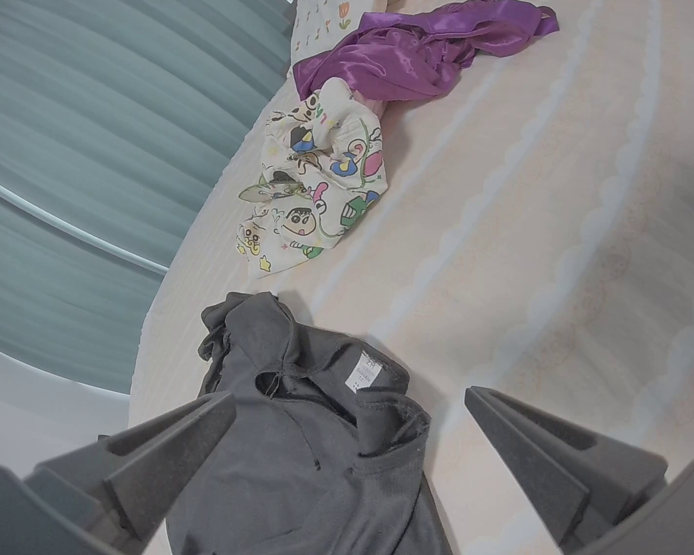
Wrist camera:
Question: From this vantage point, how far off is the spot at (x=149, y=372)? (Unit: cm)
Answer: ~72.9 centimetres.

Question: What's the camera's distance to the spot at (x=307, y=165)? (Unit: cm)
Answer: ~24.4 centimetres.

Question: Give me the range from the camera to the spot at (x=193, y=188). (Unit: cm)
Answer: ~131.0 centimetres.

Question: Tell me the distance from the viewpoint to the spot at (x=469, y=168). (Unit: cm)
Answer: ~18.3 centimetres.

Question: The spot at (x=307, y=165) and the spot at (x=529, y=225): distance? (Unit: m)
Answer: ~0.206 metres.

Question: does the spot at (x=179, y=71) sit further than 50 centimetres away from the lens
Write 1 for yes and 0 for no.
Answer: 1

